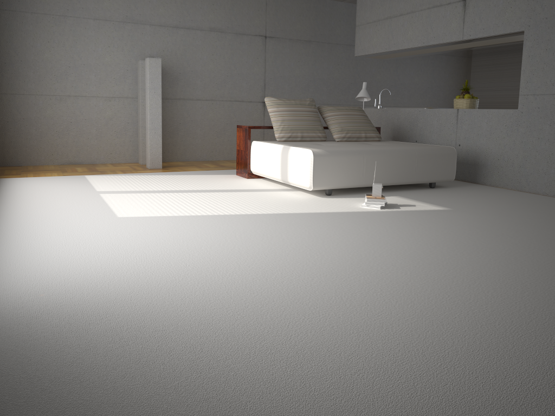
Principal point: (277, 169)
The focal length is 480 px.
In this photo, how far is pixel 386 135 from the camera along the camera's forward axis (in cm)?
816

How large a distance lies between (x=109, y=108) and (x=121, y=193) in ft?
10.3

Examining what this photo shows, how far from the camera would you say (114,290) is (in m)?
2.42

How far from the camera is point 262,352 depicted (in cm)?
182

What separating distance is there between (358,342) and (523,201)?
4105 mm

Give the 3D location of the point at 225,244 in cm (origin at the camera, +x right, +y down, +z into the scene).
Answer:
(-36, 51, 330)

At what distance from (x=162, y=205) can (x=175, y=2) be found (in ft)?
15.8

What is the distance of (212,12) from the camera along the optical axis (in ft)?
27.7

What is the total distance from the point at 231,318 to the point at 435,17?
630cm

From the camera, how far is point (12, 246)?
3.13m

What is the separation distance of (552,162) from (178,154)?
5.74 metres

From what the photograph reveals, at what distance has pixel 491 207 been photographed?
15.9ft

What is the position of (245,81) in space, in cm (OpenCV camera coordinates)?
(-59, -164, 889)

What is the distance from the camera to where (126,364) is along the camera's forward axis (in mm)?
1715

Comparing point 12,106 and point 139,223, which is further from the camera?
point 12,106

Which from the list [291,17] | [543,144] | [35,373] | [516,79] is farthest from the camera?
[516,79]

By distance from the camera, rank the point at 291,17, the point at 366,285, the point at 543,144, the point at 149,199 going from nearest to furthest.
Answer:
the point at 366,285, the point at 149,199, the point at 543,144, the point at 291,17

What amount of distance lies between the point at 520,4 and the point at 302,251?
184 inches

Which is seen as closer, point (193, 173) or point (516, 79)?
point (193, 173)

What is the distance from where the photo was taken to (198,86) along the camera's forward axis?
850cm

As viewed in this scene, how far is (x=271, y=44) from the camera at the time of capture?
9.05 m

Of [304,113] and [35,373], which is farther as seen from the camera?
[304,113]

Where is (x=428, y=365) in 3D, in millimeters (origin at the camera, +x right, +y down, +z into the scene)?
(555, 719, 1754)
